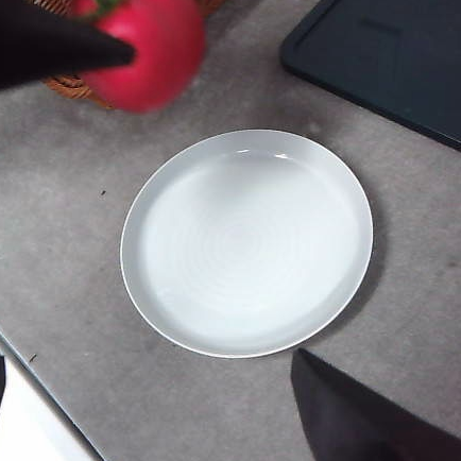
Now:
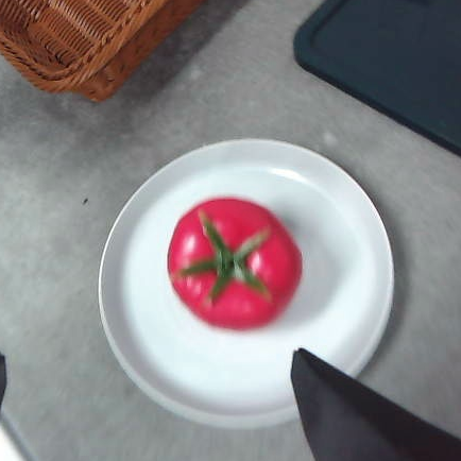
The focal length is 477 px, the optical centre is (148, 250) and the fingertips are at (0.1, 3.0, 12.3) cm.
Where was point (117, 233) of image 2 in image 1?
[133, 217]
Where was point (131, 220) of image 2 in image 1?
[145, 205]
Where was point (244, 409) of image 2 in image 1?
[253, 350]
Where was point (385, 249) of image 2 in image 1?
[366, 212]
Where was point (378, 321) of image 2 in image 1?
[363, 270]
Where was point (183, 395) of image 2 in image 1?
[200, 345]
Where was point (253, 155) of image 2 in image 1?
[248, 144]
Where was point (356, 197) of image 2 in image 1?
[339, 170]
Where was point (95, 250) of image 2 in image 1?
[113, 233]
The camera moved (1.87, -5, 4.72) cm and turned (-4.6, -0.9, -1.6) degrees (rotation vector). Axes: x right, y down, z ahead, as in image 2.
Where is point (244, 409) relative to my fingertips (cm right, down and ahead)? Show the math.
Match in image 1: (253, 350)
Lens distortion: small
Corrected for the turn = (253, 350) rotated by (4.6, 0.9, 1.6) degrees = (257, 314)
Shift in y = 314 − 409 = -95 px
Pixels from centre = 314 − 250 = 64 px
Depth = (focal length × move down − pixels from centre × move ahead) ÷ shift = (477 × (-5) − 64 × 4.72) ÷ (-95) = (-2385 − 302.08) ÷ (-95) = -2687.08 ÷ (-95) = 28.3 cm
Right of the camera = (x − centre x) × depth ÷ focal length = (244 − 148) × 28.3 ÷ 477 = 5.7 cm
Down from the camera = (y − centre y) × depth ÷ focal length = (409 − 250) × 28.3 ÷ 477 = 9.4 cm
From the fingertips = (right, down, depth) − fingertips = (5.7, 9.4, 28.3) − (0.1, 3.0, 12.3) = (5.6, 6.4, 16.0) cm
Between the fingers? no
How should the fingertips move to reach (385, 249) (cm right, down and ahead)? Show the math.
Match in image 1: (366, 212)
Lens distortion: small
Corrected for the turn = (366, 212) rotated by (4.6, 0.9, 1.6) degrees = (379, 179)
Shift in y = 179 − 249 = -70 px
Pixels from centre = 179 − 250 = -71 px
Depth = (focal length × move down − pixels from centre × move ahead) ÷ shift = (477 × (-5) − (-71) × 4.72) ÷ (-70) = (-2385 − (-335.12)) ÷ (-70) = -2049.88 ÷ (-70) = 29.3 cm
Right of the camera ≈ 14.4 cm
Down from the camera ≈ -0.1 cm
From the fingertips = (right, down, depth) − fingertips = (14.4, -0.1, 29.3) − (0.1, 3.0, 12.3) = (14.3, -3.1, 17.0) cm
Between the fingers? no
